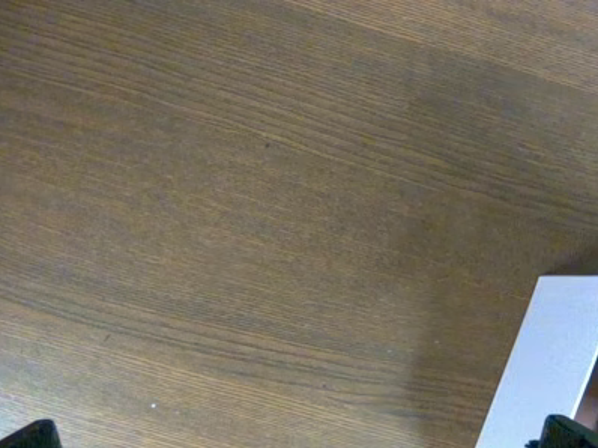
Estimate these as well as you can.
Q: Lateral shift needed to align the end effector with the box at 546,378?
[A] 15.3cm to the right
[B] 15.3cm to the left
A: A
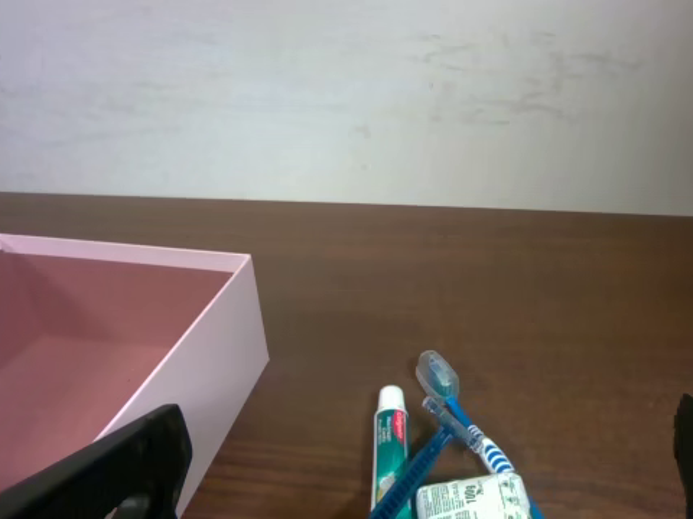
Q: Lateral shift needed to align the end effector with the toothpaste tube at 390,424?
A: 1.4cm to the left
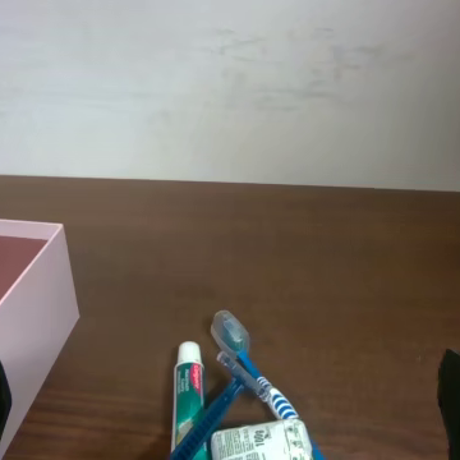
Q: Lateral shift needed to align the end effector with the toothpaste tube at 189,391?
A: 1.2cm to the left
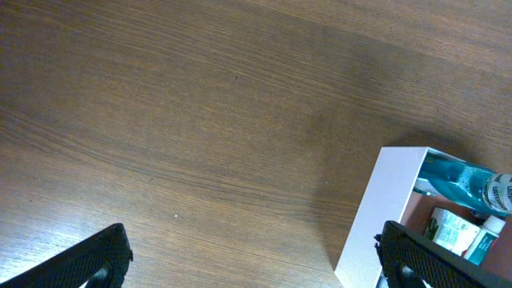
Q: Lateral shift needed to align the end effector with the teal bottle?
[A] 18.8cm to the right
[B] 18.8cm to the left
A: A
